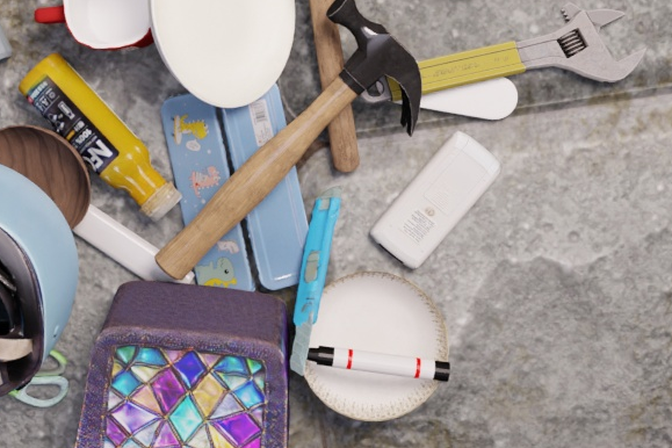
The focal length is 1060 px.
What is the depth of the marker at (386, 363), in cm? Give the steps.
Edge pixels: (307, 353), (449, 372)
Actual size parallel to the image plane: about 13.5 cm
Size in the image = sqrt((449 - 307)^2 + (372 - 353)^2) = 143 px
Depth = focal length * actual size / size in the image = 1060 * 13.5 / 143 = 100.1 cm
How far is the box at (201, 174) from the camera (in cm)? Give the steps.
Edge pixels: (189, 93), (229, 287)
Actual size parallel to the image plane: about 19.3 cm
Size in the image = sqrt((229 - 189)^2 + (287 - 93)^2) = 198 px
Depth = focal length * actual size / size in the image = 1060 * 19.3 / 198 = 103.3 cm
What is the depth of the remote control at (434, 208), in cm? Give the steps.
Edge pixels: (483, 146), (389, 253)
Actual size parallel to the image plane: about 13.8 cm
Size in the image = sqrt((483 - 389)^2 + (253 - 146)^2) = 142 px
Depth = focal length * actual size / size in the image = 1060 * 13.8 / 142 = 103.0 cm
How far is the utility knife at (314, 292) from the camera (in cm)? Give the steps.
Edge pixels: (329, 189), (292, 371)
Actual size parallel to the image plane: about 17.6 cm
Size in the image = sqrt((329 - 292)^2 + (371 - 189)^2) = 186 px
Depth = focal length * actual size / size in the image = 1060 * 17.6 / 186 = 100.3 cm
